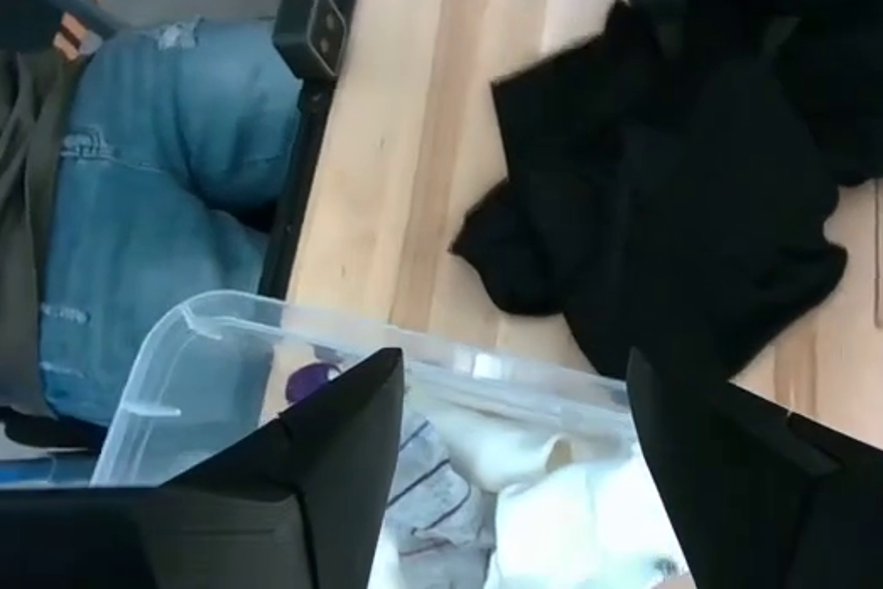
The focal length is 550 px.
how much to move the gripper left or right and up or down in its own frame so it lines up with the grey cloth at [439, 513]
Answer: left by 2.9 centimetres and down by 14.1 centimetres
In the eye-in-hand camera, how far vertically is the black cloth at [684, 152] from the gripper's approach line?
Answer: up by 1.9 centimetres
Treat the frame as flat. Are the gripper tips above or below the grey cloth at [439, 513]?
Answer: above
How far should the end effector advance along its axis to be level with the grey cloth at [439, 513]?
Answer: 11.4 centimetres
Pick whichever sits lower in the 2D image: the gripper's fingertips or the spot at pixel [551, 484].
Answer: the spot at pixel [551, 484]
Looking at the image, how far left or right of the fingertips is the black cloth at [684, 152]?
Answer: right by 10.1 centimetres
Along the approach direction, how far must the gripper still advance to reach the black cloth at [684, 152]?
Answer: 20.6 centimetres
